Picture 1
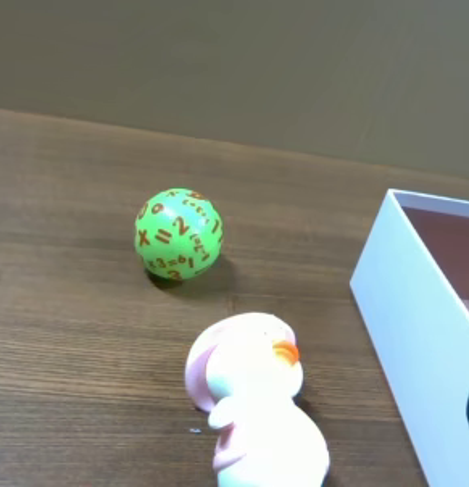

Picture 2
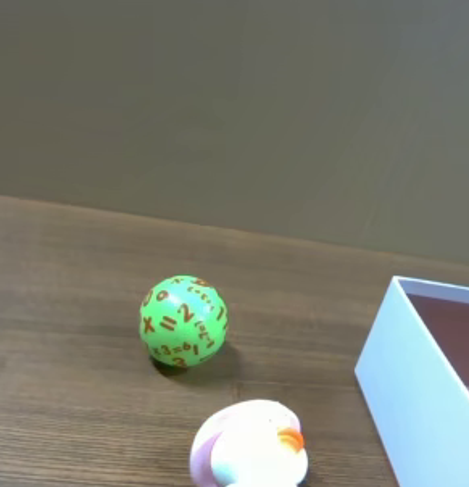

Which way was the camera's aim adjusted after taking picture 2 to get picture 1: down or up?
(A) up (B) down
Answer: B
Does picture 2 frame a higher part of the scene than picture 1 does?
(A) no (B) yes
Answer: B
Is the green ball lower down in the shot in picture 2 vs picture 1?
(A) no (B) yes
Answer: B
